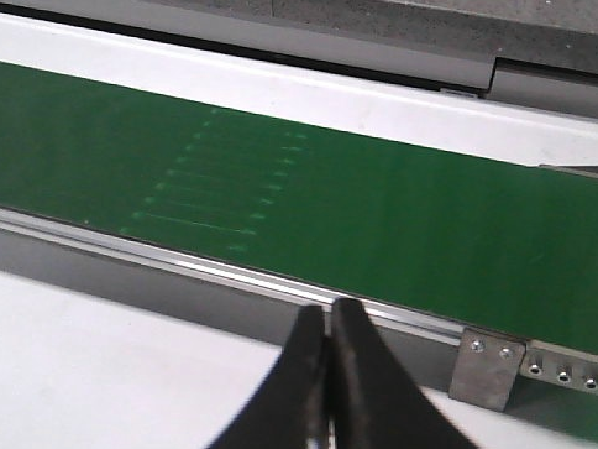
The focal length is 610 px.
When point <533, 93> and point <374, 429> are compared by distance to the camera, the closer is point <374, 429>.
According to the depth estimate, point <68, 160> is 43.4 centimetres from the camera.
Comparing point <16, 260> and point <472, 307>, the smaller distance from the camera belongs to point <472, 307>.
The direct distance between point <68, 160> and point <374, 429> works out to 40.5 centimetres.
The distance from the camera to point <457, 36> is 55.7 centimetres.
